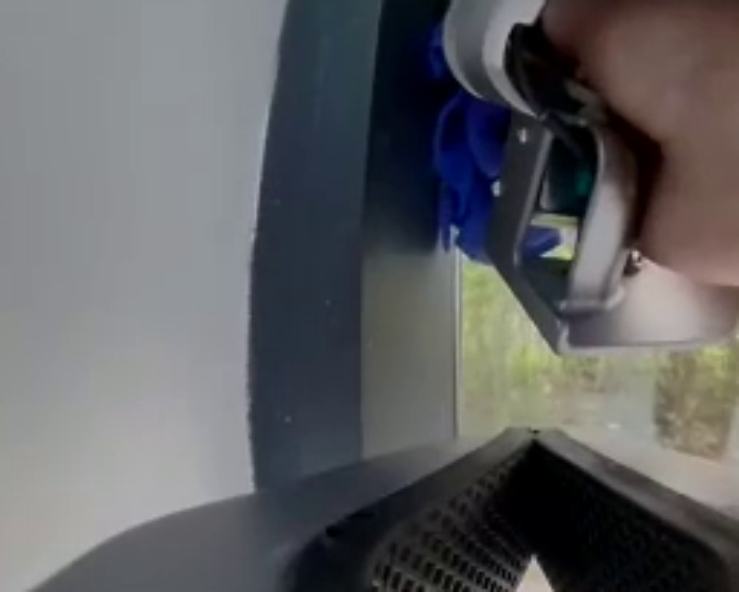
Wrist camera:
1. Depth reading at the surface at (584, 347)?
~11.7 cm.
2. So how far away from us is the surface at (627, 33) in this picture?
~8.1 cm.
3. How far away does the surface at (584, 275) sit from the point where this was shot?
~11.0 cm.
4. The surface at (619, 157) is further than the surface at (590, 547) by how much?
~2.7 cm.
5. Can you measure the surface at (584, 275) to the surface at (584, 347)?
~2.3 cm.
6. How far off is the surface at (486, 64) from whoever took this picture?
~10.3 cm.
